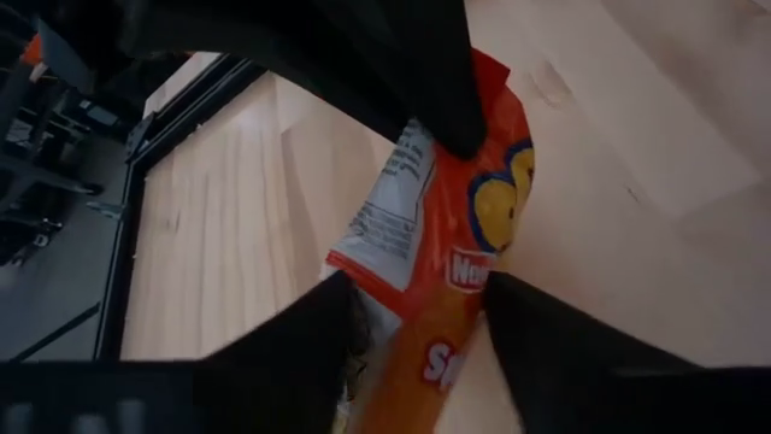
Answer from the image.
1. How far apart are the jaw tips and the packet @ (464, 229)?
1.0 inches.
